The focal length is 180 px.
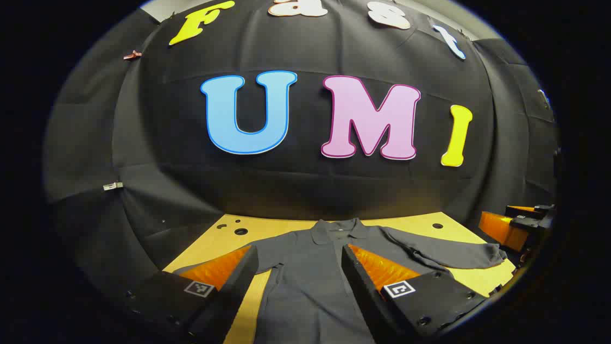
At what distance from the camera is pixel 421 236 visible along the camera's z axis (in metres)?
0.469

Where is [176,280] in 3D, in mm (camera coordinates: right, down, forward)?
(-75, 73, 61)

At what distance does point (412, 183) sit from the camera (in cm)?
59.8

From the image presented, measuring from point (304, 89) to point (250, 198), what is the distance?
489 millimetres

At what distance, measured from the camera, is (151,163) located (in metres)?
0.529

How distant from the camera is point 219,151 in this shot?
559 mm

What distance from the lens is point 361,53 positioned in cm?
42.6

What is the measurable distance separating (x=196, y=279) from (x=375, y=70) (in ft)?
2.164

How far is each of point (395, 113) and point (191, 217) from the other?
94.8 cm

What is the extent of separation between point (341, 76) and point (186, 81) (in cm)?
56.4

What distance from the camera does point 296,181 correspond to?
0.604 m

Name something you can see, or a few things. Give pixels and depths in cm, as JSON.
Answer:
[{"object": "yellow wooden counter", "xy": [278, 228], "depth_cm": 62.6}]

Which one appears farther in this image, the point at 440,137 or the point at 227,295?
the point at 440,137

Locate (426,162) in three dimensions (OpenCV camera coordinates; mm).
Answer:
(468, -42, 557)

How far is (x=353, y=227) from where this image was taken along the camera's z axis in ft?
1.985

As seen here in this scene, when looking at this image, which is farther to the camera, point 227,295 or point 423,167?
point 423,167

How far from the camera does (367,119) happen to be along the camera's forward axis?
19.67 inches

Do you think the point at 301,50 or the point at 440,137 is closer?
the point at 301,50
